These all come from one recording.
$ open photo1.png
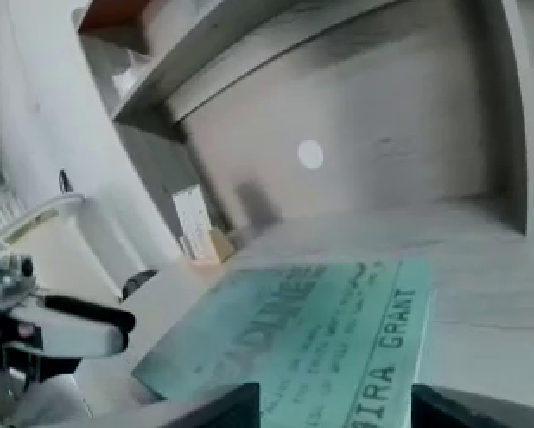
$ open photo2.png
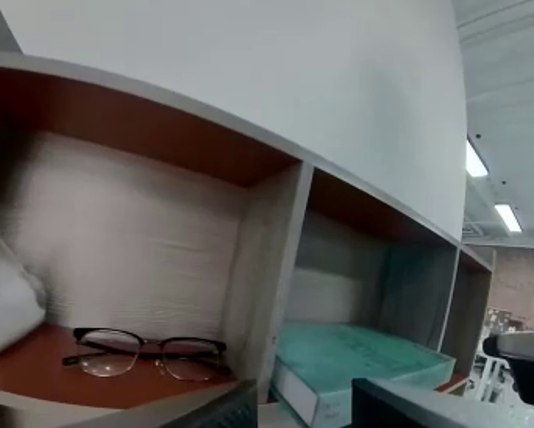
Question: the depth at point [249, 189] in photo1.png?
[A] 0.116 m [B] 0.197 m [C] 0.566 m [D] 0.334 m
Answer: [C]

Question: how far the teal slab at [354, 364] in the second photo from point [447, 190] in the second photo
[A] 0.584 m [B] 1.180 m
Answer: [A]

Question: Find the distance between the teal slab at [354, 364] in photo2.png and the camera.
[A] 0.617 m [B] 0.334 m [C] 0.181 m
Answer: [C]

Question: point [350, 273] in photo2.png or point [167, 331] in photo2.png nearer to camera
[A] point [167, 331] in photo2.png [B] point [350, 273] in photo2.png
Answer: [A]

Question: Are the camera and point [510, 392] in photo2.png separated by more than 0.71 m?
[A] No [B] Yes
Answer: [B]

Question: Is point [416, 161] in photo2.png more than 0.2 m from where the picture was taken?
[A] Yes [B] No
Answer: [A]

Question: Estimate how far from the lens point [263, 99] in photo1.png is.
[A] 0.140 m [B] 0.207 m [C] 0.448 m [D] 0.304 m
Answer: [C]

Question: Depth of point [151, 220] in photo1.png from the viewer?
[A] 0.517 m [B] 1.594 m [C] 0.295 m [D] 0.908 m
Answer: [D]

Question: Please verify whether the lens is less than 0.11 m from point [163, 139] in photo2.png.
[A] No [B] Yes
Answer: [A]

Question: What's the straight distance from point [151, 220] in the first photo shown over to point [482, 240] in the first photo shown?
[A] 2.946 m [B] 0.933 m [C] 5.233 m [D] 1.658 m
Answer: [B]

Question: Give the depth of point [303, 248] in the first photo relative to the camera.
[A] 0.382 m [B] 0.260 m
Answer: [A]

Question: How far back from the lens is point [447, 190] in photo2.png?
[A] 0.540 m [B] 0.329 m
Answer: [A]

